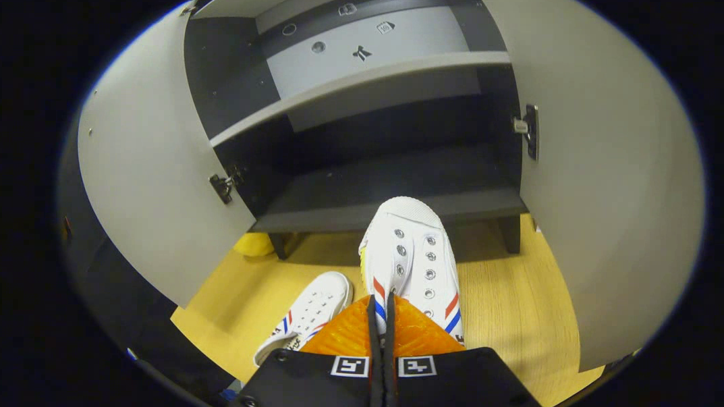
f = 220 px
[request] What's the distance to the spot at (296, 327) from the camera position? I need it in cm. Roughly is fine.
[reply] 24 centimetres
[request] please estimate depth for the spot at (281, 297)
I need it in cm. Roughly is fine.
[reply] 35 centimetres
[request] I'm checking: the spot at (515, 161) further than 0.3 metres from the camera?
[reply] nope
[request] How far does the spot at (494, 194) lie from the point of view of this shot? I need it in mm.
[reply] 241 millimetres
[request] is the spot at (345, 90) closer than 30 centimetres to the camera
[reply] yep
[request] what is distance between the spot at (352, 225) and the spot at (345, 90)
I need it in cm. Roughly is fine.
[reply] 19 centimetres
